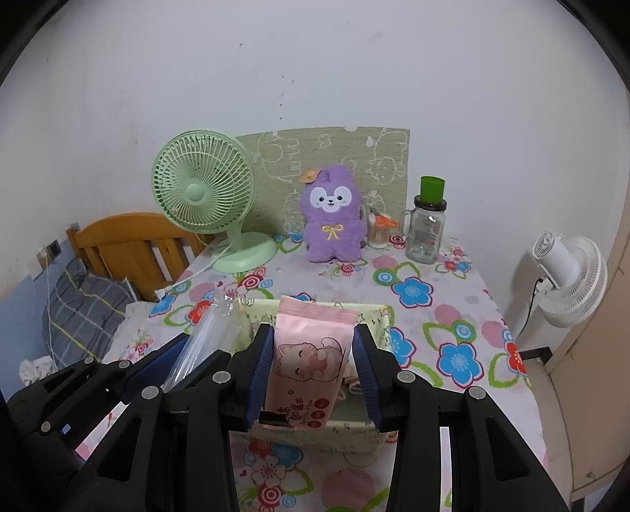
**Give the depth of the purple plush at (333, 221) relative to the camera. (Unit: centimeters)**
Roughly 49.9 centimeters.

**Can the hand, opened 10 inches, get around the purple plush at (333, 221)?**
Yes.

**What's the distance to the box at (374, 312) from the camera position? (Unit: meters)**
The box at (374, 312) sits about 0.279 meters away.

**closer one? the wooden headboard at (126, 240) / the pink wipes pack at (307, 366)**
The pink wipes pack, by the look of it.

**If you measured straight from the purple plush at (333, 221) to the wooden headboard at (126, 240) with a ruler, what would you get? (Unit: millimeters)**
That's roughly 785 millimeters.

